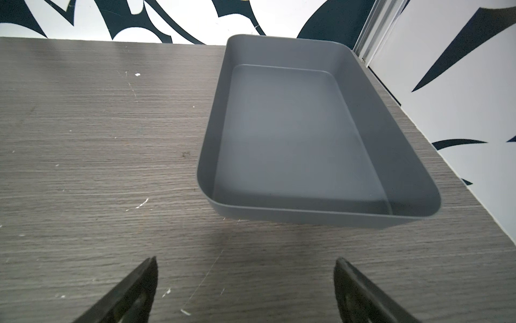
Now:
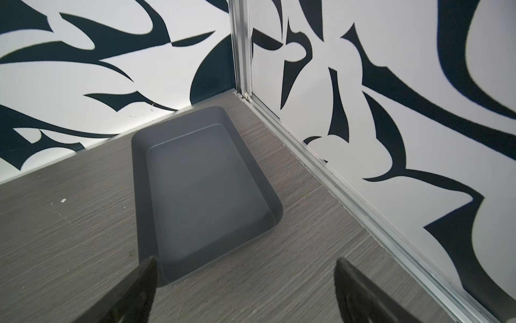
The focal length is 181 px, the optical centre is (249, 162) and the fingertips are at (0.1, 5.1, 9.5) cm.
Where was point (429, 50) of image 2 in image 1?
out of view
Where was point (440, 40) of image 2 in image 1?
out of view
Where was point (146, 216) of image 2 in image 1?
[216, 128]
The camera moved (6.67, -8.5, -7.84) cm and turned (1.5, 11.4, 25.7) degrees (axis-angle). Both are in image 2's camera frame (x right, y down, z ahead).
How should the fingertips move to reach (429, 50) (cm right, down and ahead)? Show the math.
Match in image 1: out of view, so can't triangulate
Estimated depth ≈ 19.2 cm
Right of the camera ≈ 19.2 cm
Down from the camera ≈ -11.1 cm
From the fingertips = (right, down, depth) - fingertips = (19.2, -11.1, 19.2) - (0.1, 5.1, 9.5) = (19.1, -16.2, 9.7) cm
Between the fingers? no
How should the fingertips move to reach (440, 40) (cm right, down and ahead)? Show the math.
Match in image 1: out of view, so can't triangulate
Estimated depth ≈ 18.3 cm
Right of the camera ≈ 19.4 cm
Down from the camera ≈ -11.5 cm
From the fingertips = (right, down, depth) - fingertips = (19.4, -11.5, 18.3) - (0.1, 5.1, 9.5) = (19.3, -16.6, 8.8) cm
Between the fingers? no
